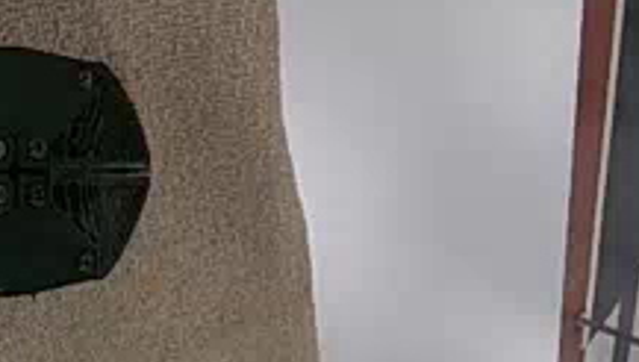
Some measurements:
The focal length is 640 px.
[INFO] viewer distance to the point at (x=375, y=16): 31.2 centimeters.
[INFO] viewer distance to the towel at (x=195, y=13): 21.7 centimeters.
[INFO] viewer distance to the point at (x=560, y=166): 53.8 centimeters.
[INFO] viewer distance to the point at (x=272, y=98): 24.6 centimeters.
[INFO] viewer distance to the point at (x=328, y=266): 33.3 centimeters.
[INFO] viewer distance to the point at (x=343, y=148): 31.9 centimeters.
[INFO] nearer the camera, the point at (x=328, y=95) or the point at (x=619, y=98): The point at (x=328, y=95).
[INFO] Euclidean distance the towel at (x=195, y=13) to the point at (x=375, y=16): 12.0 centimeters.
